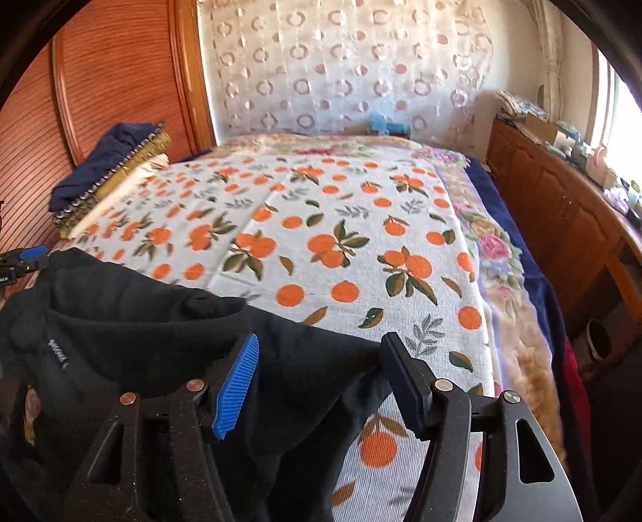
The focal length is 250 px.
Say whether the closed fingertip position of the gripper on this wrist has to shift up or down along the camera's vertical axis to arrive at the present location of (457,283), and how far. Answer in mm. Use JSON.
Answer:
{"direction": "up", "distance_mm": 26}

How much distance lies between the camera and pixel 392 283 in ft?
0.609

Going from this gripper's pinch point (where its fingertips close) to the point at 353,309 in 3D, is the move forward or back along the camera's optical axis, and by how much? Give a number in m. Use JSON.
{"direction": "forward", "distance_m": 0.042}

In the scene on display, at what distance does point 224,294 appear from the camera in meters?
0.183

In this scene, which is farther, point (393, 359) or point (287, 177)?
point (287, 177)

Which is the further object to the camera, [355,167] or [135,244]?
[355,167]

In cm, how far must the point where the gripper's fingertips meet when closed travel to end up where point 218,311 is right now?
6.5

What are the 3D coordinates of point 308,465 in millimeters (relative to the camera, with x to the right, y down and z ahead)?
(-7, 89, 89)

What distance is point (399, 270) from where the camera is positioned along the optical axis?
19.5 cm

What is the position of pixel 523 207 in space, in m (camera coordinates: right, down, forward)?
(1.190, -0.378, 1.107)

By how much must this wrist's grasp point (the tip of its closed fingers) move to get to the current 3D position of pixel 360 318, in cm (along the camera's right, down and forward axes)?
(2.4, -0.5, 3.7)

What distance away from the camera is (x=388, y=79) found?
140.6 cm

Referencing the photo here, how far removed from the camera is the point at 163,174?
386 mm

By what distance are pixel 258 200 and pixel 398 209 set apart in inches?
6.25

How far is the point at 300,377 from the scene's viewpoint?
11.3 centimetres

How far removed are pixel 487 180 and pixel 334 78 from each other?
1.370 meters

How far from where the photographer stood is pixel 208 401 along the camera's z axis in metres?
0.067

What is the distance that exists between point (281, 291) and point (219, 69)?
92.74 inches

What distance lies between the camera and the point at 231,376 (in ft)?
0.264

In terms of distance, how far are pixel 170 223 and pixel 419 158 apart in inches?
42.93

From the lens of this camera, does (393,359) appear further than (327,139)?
No

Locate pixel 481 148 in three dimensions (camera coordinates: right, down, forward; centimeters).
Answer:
(125.5, -97.0, 152.9)

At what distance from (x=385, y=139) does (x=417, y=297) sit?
128.5 centimetres

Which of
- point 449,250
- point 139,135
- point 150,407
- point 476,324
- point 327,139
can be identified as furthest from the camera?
point 327,139

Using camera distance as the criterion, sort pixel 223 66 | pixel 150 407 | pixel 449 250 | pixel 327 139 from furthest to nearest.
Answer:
pixel 223 66 > pixel 327 139 > pixel 449 250 > pixel 150 407

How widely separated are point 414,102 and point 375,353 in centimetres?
198.0

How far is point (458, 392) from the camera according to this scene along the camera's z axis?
0.068 metres
